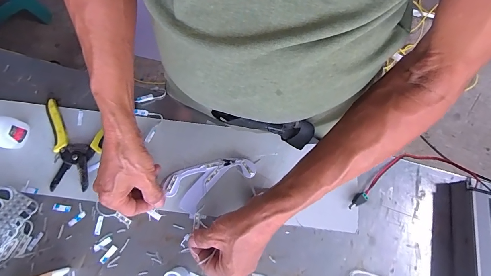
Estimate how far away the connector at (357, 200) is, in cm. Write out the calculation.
Endpoints: (348, 207), (368, 197)
Real size: about 3.4 cm
Apparent size = sqrt((368 - 348)^2 + (207 - 197)^2) = 22 px
Focal length: about 290 px
Depth = focal length * real size / apparent size = 290 * 3.4 / 22 = 44.8 cm
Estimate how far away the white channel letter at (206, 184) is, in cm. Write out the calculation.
Endpoints: (179, 211), (253, 161)
Real size: about 13.7 cm
Apparent size = sqrt((253 - 179)^2 + (211 - 161)^2) = 89 px
Depth = focal length * real size / apparent size = 290 * 13.7 / 89 = 44.6 cm
